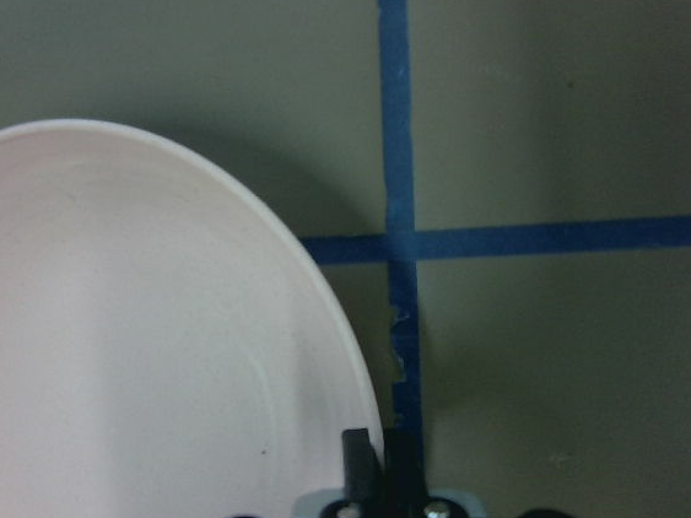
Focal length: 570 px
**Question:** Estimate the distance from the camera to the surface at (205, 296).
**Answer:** 18.2 centimetres

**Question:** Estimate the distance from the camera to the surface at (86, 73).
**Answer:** 22.0 centimetres

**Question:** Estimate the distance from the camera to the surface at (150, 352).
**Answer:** 18.8 centimetres

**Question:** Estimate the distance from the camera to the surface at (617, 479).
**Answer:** 20.2 centimetres

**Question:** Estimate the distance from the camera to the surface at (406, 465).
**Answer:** 13.6 centimetres

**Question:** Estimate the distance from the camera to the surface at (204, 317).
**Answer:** 18.3 centimetres

